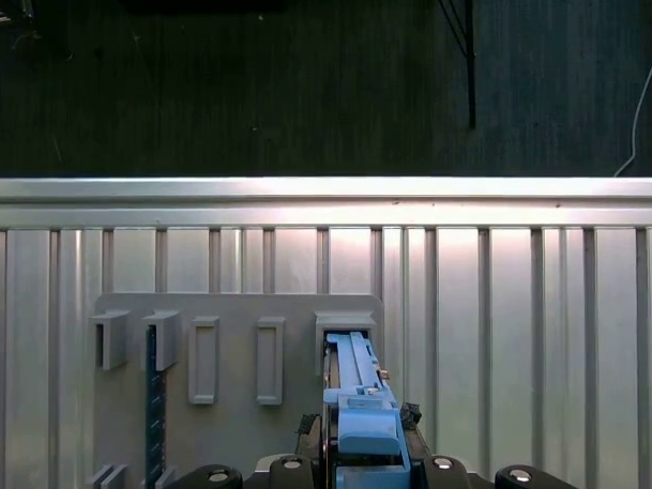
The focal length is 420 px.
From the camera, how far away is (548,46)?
116.7 centimetres

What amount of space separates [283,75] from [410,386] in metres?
1.029

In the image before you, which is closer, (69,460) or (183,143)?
(69,460)

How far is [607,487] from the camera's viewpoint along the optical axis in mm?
304

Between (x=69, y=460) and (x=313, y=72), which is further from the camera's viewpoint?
(x=313, y=72)

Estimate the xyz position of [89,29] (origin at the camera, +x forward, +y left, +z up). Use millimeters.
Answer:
(1155, 640, 582)

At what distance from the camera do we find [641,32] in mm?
1171

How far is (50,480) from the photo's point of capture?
306mm

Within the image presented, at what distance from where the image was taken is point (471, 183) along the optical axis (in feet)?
1.031

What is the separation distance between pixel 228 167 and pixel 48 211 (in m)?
0.842

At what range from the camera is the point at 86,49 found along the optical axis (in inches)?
45.45

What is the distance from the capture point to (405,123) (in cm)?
114.6

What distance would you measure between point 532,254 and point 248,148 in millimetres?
939

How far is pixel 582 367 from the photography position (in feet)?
1.010

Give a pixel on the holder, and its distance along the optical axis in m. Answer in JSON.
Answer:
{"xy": [236, 314], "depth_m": 0.302}

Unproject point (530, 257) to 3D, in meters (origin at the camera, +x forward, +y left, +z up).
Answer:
(0.313, -0.153, -0.010)

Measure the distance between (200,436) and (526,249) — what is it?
0.899 feet

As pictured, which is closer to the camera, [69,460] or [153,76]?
[69,460]
